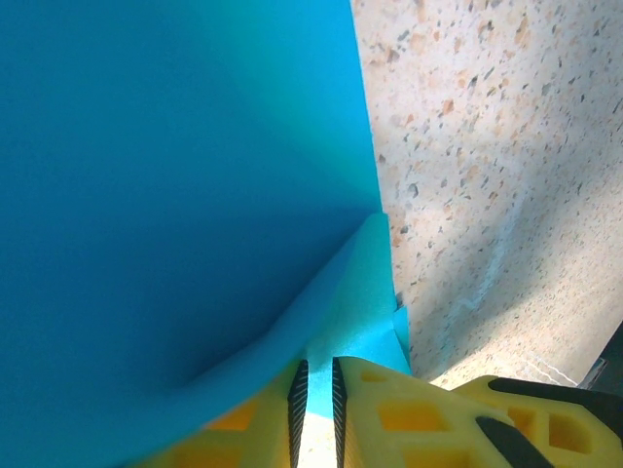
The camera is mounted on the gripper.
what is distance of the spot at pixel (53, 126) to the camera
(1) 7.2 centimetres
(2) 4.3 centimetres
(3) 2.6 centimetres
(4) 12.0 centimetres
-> 2
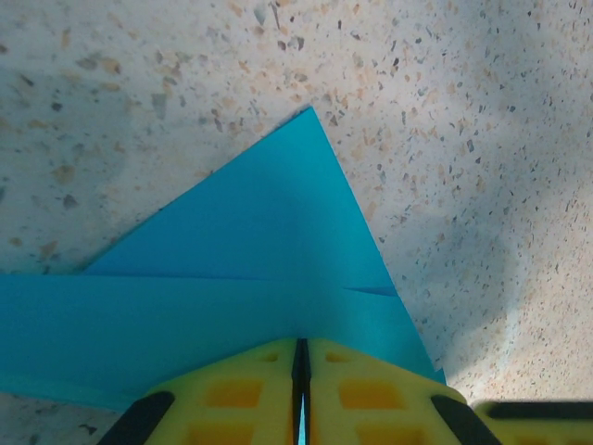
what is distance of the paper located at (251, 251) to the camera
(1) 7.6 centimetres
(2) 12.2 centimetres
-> 1
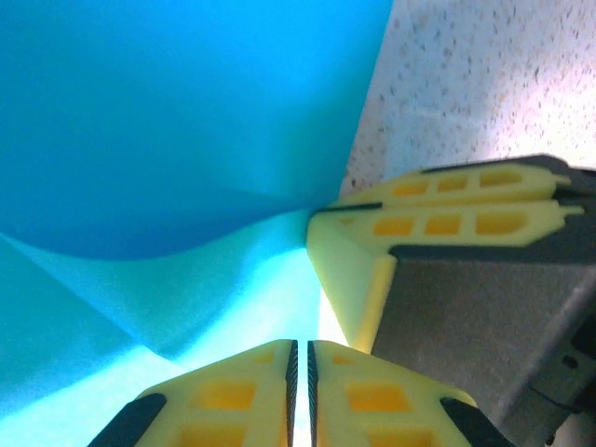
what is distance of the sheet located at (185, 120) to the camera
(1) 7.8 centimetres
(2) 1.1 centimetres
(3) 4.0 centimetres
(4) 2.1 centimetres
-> 1
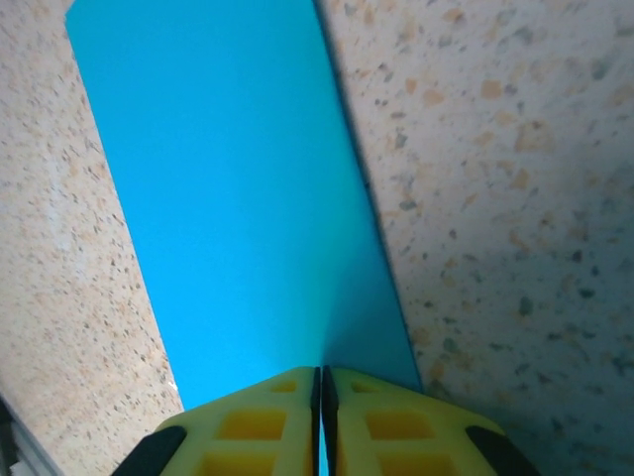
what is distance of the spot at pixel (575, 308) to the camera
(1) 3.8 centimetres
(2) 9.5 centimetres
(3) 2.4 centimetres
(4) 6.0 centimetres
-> 4
